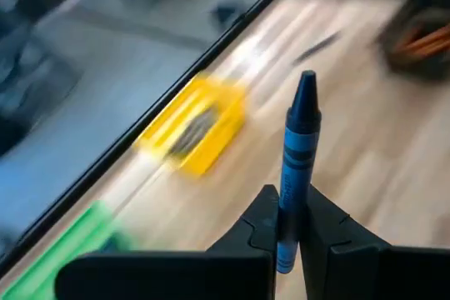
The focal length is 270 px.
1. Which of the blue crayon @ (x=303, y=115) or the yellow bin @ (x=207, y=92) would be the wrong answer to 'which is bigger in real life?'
The blue crayon.
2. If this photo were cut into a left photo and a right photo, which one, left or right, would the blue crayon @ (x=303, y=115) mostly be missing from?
Left.
